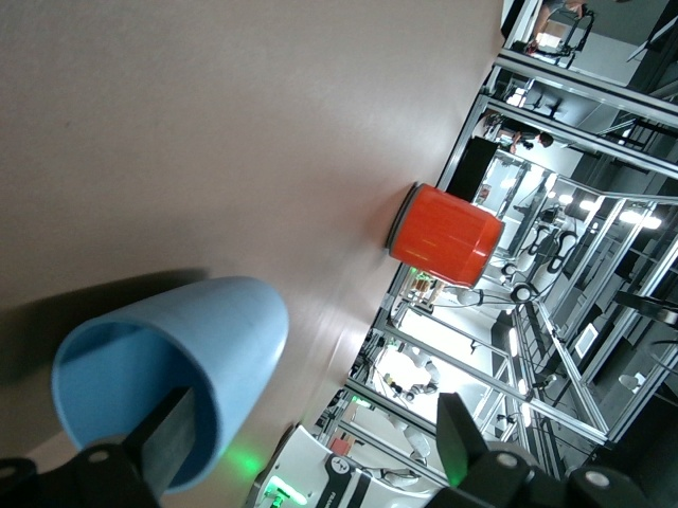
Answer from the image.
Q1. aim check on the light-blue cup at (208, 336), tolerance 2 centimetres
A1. No.

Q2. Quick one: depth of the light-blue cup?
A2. Around 16.7 centimetres.

